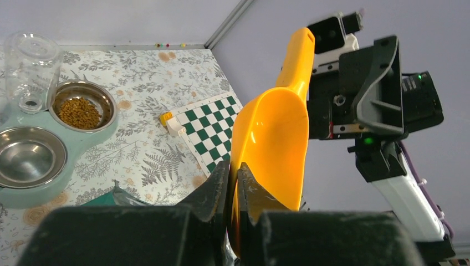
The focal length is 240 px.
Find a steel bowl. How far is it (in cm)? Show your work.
Pixel: (33, 151)
Opposite edges: (33, 127), (33, 187)
Size in the image = 187 - 127 = 60 px
Real size ≈ 11.4 cm
Depth = focal length × real size / size in the image = 240 × 11.4 / 60 = 45.6 cm
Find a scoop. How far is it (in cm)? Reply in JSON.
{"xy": [270, 131], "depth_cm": 17.9}
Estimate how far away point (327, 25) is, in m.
0.291
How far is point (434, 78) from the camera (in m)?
0.623
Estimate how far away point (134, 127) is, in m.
0.644
